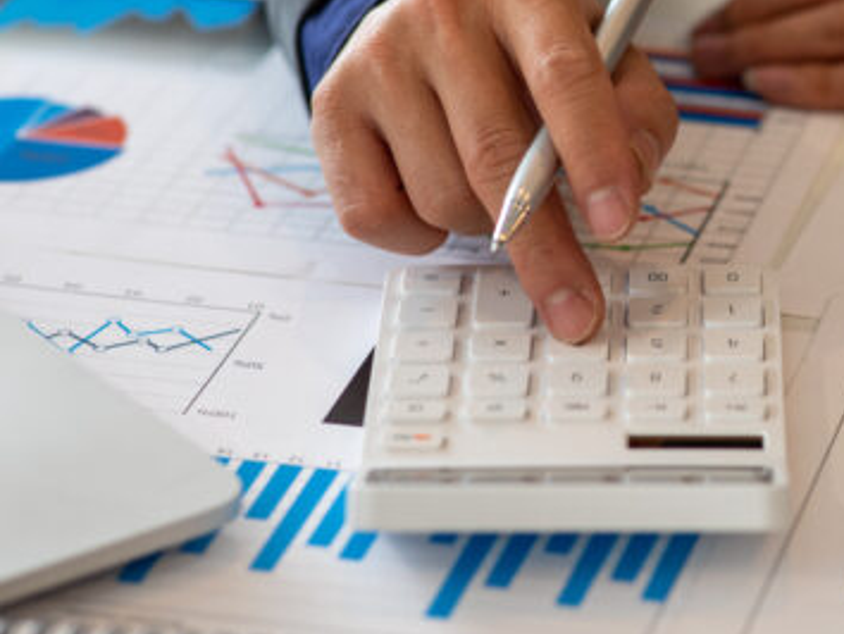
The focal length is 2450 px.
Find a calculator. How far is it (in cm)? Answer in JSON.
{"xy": [575, 406], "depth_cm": 61.5}
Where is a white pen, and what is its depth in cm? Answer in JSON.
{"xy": [611, 53], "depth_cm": 68.0}
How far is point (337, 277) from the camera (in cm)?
69.7
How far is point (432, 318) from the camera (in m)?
0.65
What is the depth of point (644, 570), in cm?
59.5
